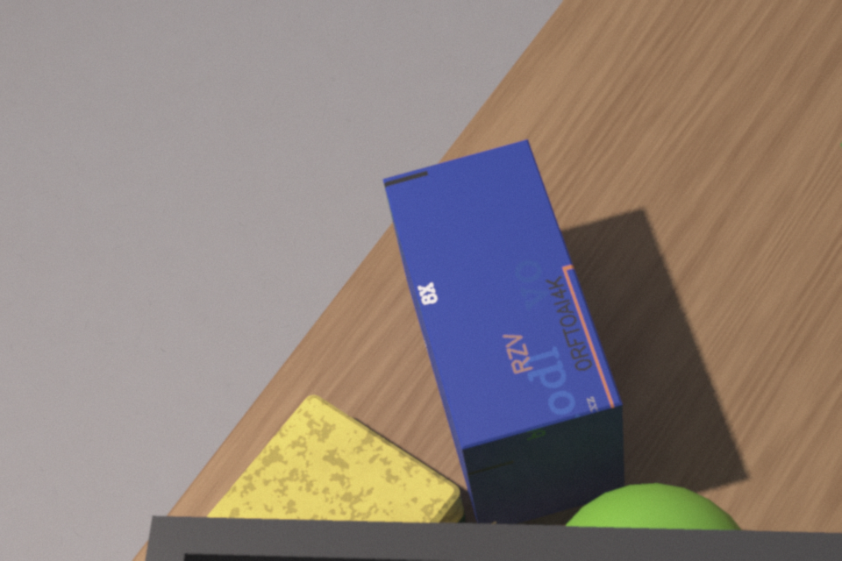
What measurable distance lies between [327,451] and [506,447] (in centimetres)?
8.5

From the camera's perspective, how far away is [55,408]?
67.96 inches

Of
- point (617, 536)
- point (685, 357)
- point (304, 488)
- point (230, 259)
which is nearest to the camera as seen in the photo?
point (617, 536)

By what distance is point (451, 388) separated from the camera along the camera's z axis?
1.976 feet

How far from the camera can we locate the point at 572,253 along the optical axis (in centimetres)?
71.7

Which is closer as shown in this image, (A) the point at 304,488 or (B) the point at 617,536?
(B) the point at 617,536

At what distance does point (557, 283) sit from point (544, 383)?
0.041 m

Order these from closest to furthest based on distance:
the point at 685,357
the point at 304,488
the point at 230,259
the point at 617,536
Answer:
the point at 617,536, the point at 304,488, the point at 685,357, the point at 230,259

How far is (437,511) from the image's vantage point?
63.3 centimetres

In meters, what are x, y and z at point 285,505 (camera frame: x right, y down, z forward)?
(-0.051, 0.085, 0.642)

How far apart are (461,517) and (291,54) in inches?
52.35

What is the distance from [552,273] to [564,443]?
6.3 centimetres

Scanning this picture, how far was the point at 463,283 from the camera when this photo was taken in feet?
2.047

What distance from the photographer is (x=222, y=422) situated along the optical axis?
1.696 meters

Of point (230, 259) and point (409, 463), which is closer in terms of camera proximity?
point (409, 463)

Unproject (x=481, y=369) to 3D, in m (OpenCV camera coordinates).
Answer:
(0.021, 0.032, 0.605)

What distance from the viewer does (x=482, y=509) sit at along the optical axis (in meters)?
0.638

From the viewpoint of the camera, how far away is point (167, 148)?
1880mm

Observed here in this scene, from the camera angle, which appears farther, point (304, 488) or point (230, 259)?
point (230, 259)

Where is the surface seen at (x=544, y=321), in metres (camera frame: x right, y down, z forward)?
(0.044, 0.015, 0.612)

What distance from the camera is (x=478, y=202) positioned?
642 mm

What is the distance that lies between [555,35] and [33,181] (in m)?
1.205

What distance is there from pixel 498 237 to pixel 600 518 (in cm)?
11.4
